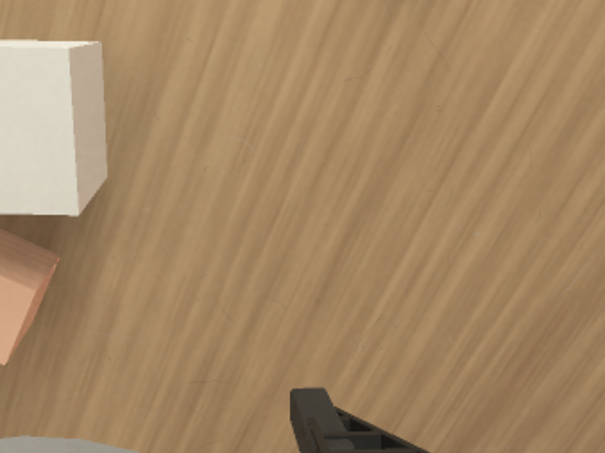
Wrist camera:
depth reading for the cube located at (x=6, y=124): 0.148 m
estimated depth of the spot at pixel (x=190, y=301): 0.218 m
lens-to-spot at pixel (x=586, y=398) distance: 0.252 m
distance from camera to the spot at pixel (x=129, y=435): 0.234 m
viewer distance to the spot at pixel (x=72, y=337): 0.217 m
